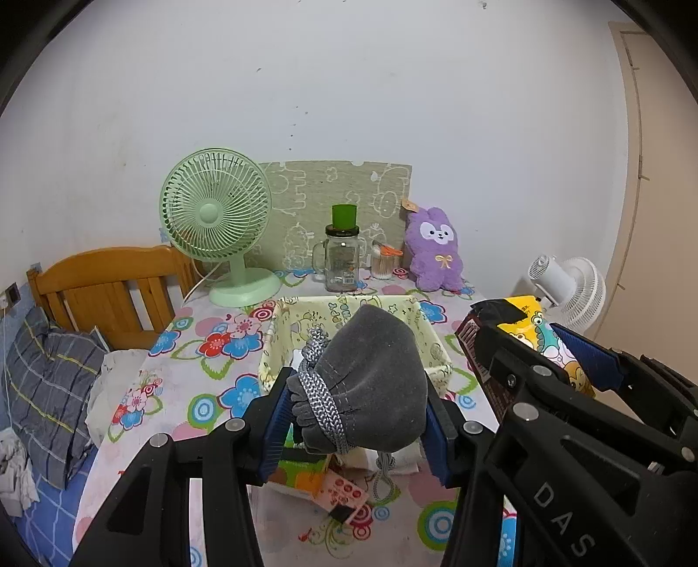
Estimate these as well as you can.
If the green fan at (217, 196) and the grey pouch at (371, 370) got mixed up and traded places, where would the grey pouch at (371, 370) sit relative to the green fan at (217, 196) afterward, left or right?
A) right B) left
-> B
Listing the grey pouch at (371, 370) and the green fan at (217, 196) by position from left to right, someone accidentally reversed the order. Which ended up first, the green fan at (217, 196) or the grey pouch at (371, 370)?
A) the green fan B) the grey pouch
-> B
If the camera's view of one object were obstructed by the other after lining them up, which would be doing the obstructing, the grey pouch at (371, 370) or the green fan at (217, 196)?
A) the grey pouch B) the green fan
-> A
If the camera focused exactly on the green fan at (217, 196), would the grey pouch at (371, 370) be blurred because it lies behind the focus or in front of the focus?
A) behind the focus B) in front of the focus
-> B
